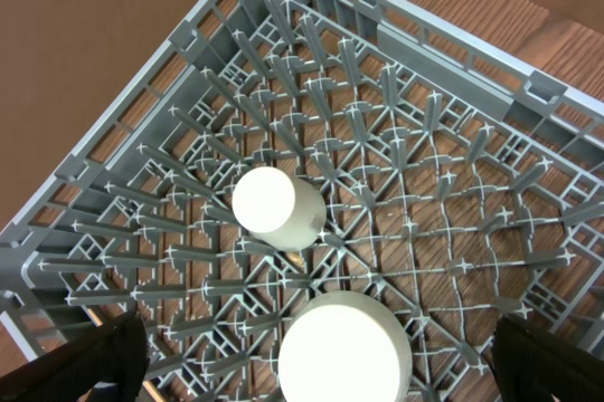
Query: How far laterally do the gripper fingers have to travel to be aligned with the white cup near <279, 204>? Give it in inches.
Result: About 1.4 inches left.
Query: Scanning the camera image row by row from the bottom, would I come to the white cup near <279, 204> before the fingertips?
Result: No.
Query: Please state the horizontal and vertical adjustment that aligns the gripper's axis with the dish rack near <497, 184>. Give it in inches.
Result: Shift 7.1 inches right and 2.7 inches down.
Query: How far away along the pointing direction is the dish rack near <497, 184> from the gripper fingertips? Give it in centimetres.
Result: That'd be 27.2 centimetres.
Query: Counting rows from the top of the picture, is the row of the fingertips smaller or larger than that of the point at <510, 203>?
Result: The row number is larger for the fingertips.
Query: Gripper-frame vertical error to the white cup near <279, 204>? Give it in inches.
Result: Move the gripper 2.3 inches down.
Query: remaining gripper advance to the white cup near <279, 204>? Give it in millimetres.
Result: 202 millimetres.
